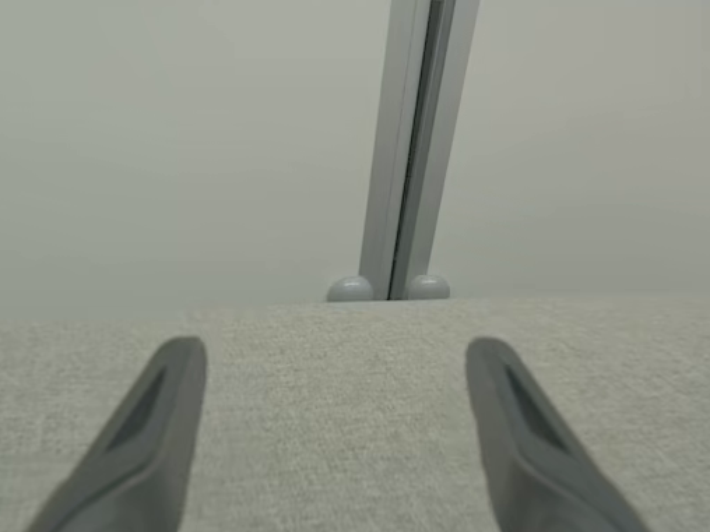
**Question:** the surface at (663, 14) or the surface at (94, 55) nearer to camera
Format: JSON
**Answer:** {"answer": "surface at (94, 55)"}

**Question:** the surface at (489, 279) or the grey upright post at (426, 38) nearer to camera
Format: JSON
**Answer:** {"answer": "grey upright post at (426, 38)"}

**Question:** the surface at (433, 453) or the surface at (615, 214) nearer to camera
Format: JSON
**Answer:** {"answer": "surface at (433, 453)"}

**Question:** Is the separation between the surface at (565, 4) and the camera under 30 centimeters? Format: JSON
**Answer:** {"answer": false}

**Question:** What's the distance to the surface at (319, 198) from the camera position? Answer in cm. Format: JSON
**Answer:** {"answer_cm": 54.3}

**Question:** Estimate how far the grey upright post at (426, 38) lies from the surface at (565, 4) in the physical scene. Answer in cm. Format: JSON
**Answer:** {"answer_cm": 10.8}

**Question:** What's the straight distance from the surface at (615, 214) over to the surface at (319, 198)? Answer in cm. Format: JSON
**Answer:** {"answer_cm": 27.4}

